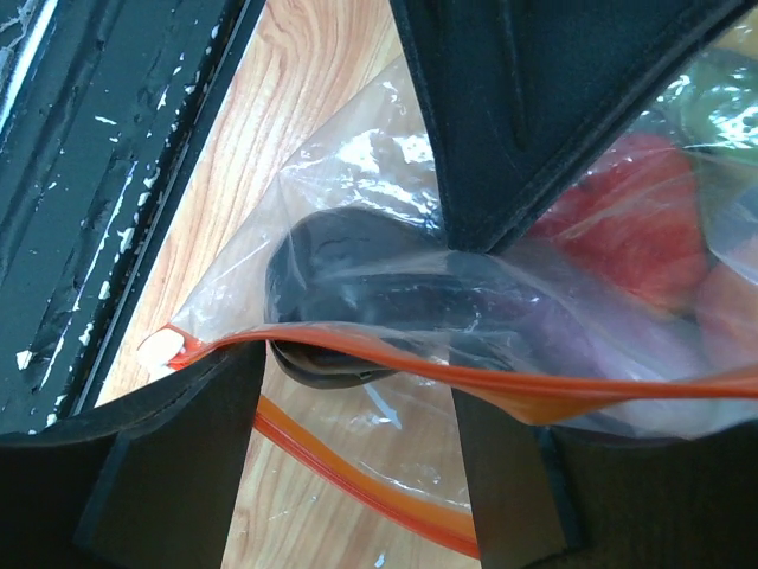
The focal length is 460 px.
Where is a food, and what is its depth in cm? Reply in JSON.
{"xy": [624, 224], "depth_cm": 17.5}
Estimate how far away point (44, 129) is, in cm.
19.0
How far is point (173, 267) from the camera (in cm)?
19.5
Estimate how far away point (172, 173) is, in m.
0.20
